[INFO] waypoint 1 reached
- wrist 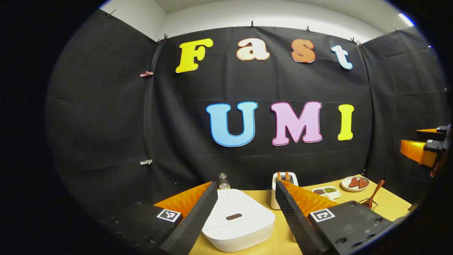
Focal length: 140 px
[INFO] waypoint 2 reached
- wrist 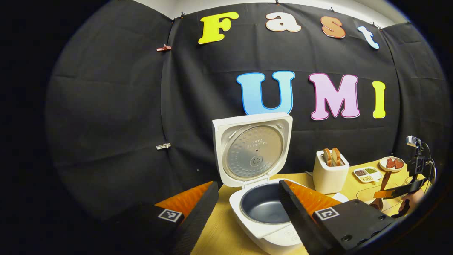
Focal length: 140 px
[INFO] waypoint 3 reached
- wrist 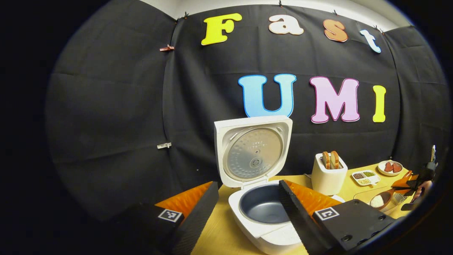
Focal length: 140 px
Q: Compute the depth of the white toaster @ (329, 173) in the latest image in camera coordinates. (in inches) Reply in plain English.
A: About 15.4 inches from the camera.
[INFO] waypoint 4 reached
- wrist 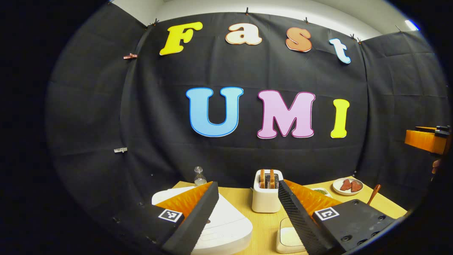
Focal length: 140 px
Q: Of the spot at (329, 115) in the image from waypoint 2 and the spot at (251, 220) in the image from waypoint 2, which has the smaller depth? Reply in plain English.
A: The spot at (251, 220) in the image from waypoint 2 is closer.
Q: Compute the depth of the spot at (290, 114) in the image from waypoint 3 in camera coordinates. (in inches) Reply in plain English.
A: 27.7 inches or so.
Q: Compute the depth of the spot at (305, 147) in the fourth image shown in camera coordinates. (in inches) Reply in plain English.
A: About 28.5 inches.
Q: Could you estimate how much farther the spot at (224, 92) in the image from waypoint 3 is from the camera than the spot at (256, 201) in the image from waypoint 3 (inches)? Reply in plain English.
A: Around 15.2 inches, I think.
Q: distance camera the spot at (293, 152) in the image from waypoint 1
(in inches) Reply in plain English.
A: Looks like 31.9 inches.
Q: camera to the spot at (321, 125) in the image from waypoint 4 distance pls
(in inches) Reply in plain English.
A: I'd estimate 27.2 inches.
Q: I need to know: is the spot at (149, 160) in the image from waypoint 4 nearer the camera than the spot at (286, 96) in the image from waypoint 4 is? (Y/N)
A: N
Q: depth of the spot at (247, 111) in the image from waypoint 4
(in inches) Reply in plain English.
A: 29.6 inches.
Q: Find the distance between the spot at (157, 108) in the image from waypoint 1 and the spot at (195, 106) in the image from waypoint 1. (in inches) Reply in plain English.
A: Around 12.6 inches, point to point.
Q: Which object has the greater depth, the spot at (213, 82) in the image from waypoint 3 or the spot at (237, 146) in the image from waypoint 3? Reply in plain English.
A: The spot at (213, 82) in the image from waypoint 3 is deeper.
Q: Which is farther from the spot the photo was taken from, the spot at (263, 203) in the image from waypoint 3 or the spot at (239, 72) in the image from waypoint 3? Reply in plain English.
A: I think the spot at (239, 72) in the image from waypoint 3.
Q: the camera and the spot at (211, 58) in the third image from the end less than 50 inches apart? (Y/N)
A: Y
